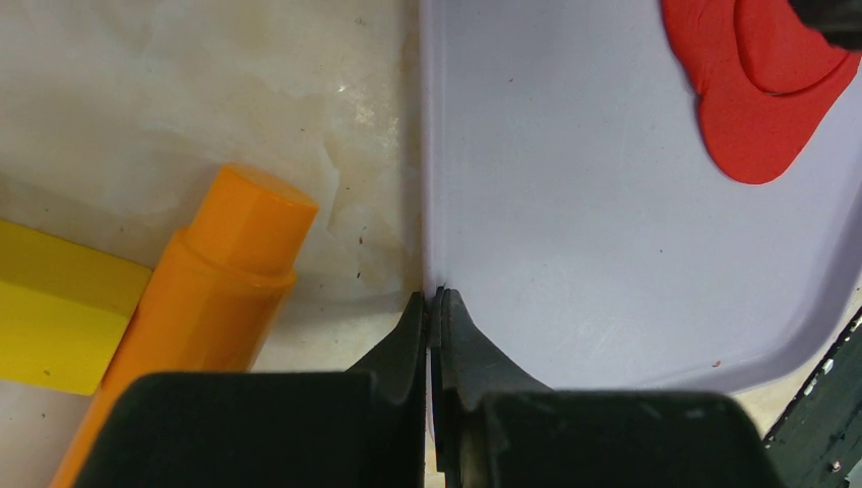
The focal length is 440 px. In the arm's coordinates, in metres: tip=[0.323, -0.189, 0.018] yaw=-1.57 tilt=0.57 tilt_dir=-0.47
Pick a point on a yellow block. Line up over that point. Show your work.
Yellow block: at (70, 287)
Where the gripper would land: (434, 294)
Offset right in the image ≈ -0.092 m
Offset up in the image ≈ 0.028 m
Image right, in the arm's axes = (cos(yaw), sin(yaw)) = (cos(-1.57), sin(-1.57)) = (0.001, -1.000)
Image up, in the arm's axes = (-sin(yaw), cos(yaw)) = (1.000, 0.001)
Move = offset right * image right + offset up * image up = -0.092 * (0.001, -1.000) + 0.028 * (1.000, 0.001) = (0.028, 0.092) m
New position = tip + move = (0.323, -0.189) + (0.028, 0.092) = (0.351, -0.097) m
Length of the move = sqrt(0.028^2 + 0.092^2) = 0.096 m
Lined up already (within 0.02 m)? 0.096 >= 0.02, so no
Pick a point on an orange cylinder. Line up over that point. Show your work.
Orange cylinder: at (223, 279)
Where the gripper would land: (434, 294)
Offset right in the image ≈ -0.059 m
Offset up in the image ≈ 0.028 m
Image right, in the arm's axes = (cos(yaw), sin(yaw)) = (cos(-1.57), sin(-1.57)) = (0.001, -1.000)
Image up, in the arm's axes = (-sin(yaw), cos(yaw)) = (1.000, 0.001)
Move = offset right * image right + offset up * image up = -0.059 * (0.001, -1.000) + 0.028 * (1.000, 0.001) = (0.028, 0.059) m
New position = tip + move = (0.323, -0.189) + (0.028, 0.059) = (0.351, -0.130) m
Length of the move = sqrt(0.028^2 + 0.059^2) = 0.065 m
Lined up already (within 0.02 m)? 0.065 >= 0.02, so no
